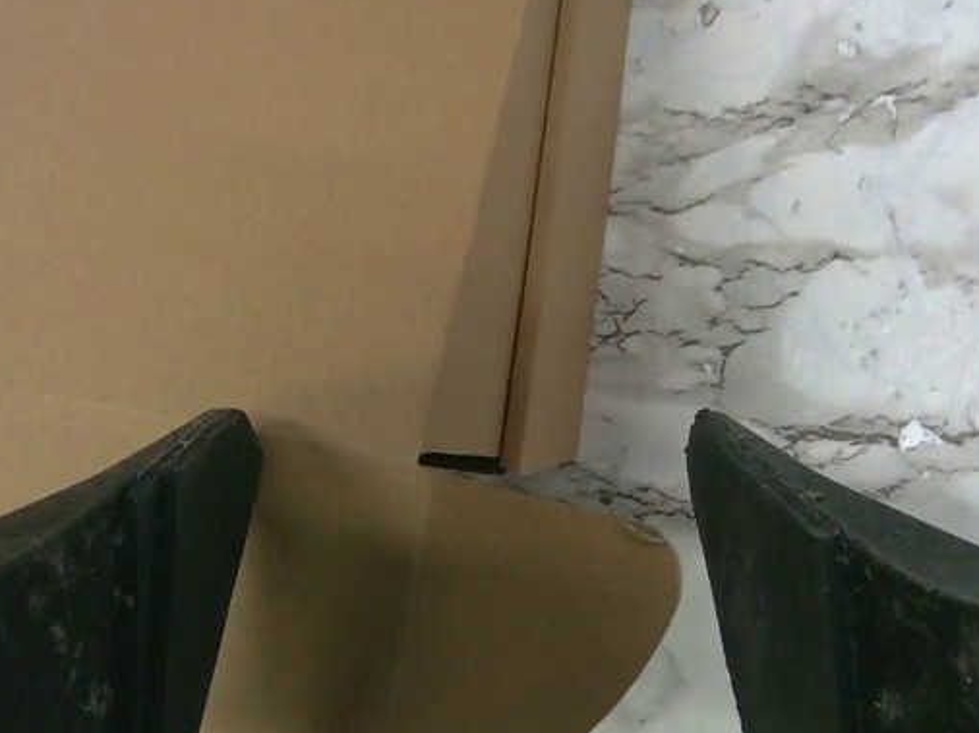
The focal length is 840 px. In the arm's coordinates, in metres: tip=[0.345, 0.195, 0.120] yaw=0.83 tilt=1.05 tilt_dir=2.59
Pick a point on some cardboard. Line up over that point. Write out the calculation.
Cardboard: at (142, 124)
Going straight down, the gripper lands at: (546, 431)
Gap right in the image ≈ -0.080 m
Gap up in the image ≈ 0.068 m
Image right, in the arm's axes = (cos(yaw), sin(yaw)) = (cos(0.83), sin(0.83)) = (0.675, 0.738)
Image up, in the arm's axes = (-sin(yaw), cos(yaw)) = (-0.738, 0.675)
Move = gap right * image right + gap up * image up = -0.080 * (0.675, 0.738) + 0.068 * (-0.738, 0.675) = (-0.104, -0.013) m
Goal = tip + move = (0.345, 0.195) + (-0.104, -0.013) = (0.241, 0.182) m
Distance to move = sqrt((-0.104)^2 + (-0.013)^2) = 0.105 m
Lined up before the move (within 0.02 m)? 0.105 >= 0.02, so no
